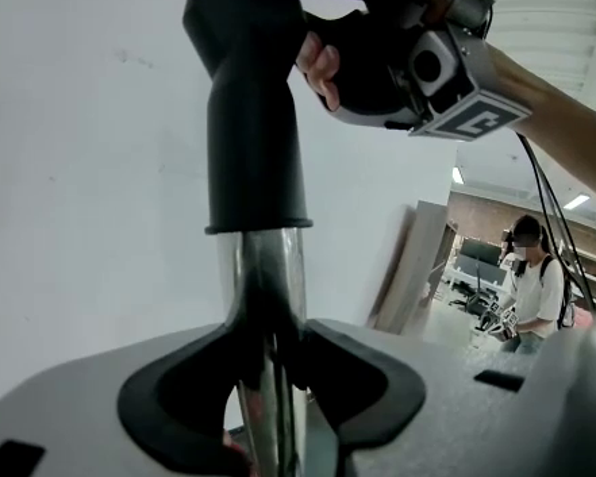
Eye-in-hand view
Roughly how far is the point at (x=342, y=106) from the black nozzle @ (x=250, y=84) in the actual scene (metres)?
Roughly 0.073 m in a straight line.
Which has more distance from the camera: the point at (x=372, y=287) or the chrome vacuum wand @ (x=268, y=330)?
The point at (x=372, y=287).
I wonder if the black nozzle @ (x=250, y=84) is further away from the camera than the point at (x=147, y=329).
nope
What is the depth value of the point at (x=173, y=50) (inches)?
It's roughly 7.8 in from the lens.
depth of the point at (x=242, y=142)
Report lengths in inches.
Estimated at 3.1 in.
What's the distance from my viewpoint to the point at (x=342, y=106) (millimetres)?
123 mm or so.
